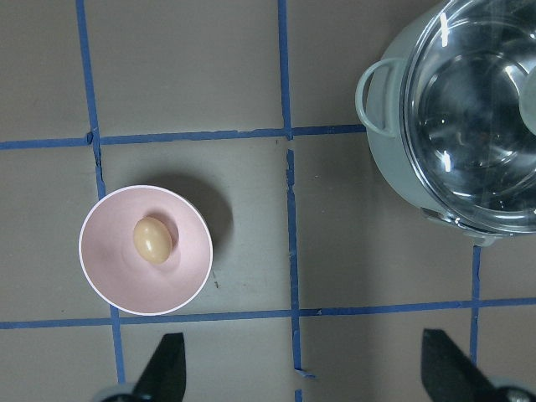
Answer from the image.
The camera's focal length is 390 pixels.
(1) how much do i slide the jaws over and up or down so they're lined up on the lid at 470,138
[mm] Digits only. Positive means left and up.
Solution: -217, +98
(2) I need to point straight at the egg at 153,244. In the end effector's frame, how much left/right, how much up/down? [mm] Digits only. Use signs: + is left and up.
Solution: +154, -27
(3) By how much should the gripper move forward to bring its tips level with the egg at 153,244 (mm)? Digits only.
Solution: 301
